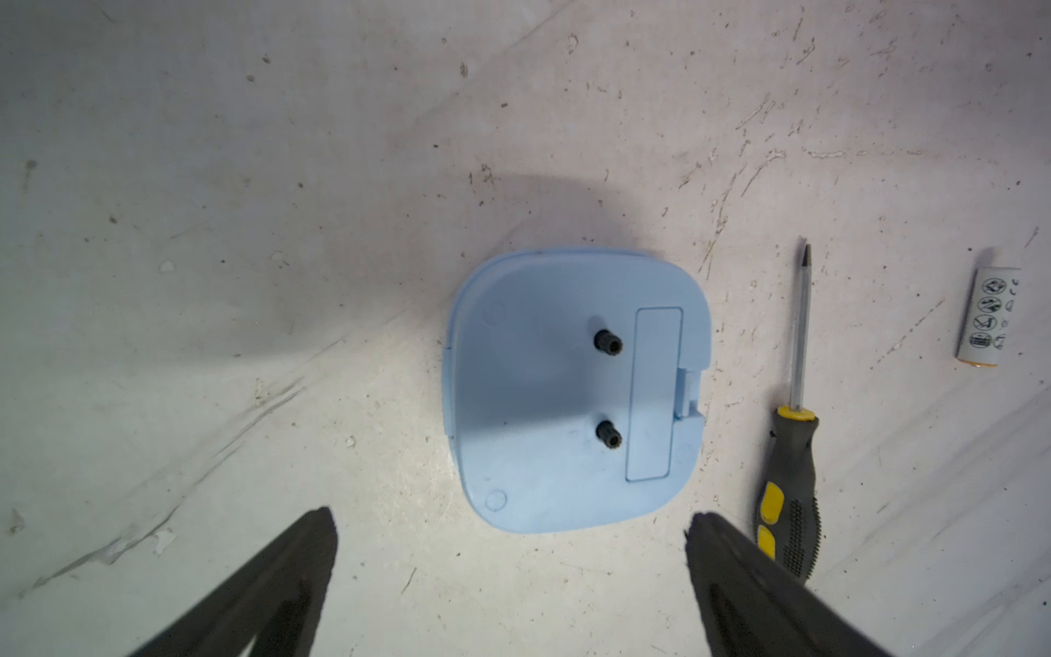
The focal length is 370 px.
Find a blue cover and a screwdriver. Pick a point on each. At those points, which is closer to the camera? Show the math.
Blue cover: at (531, 386), depth ≈ 11.6 cm
Screwdriver: at (786, 512), depth ≈ 17.6 cm
Compare the depths: 11.6 < 17.6
Closer: blue cover
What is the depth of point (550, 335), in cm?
11.4
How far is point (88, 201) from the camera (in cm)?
11.6
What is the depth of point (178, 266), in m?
0.124
